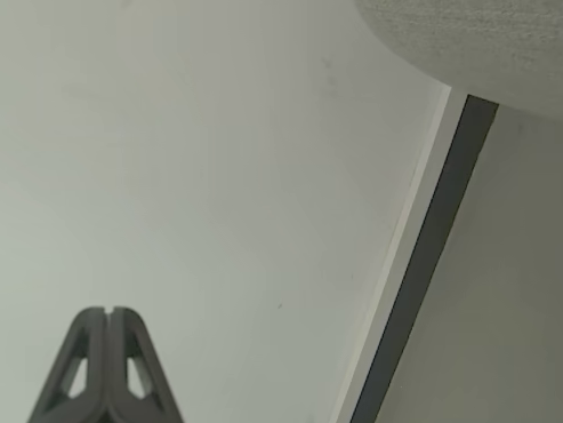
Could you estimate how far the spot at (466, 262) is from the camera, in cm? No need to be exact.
78 centimeters.
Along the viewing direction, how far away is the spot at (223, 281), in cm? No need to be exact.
71 centimeters.
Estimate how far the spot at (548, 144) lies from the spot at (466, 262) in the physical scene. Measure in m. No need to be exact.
0.17 meters.
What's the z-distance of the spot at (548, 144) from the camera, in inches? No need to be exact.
27 inches.
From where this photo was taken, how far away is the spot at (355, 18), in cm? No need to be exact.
66 centimeters.
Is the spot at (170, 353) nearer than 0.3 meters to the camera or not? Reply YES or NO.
NO.
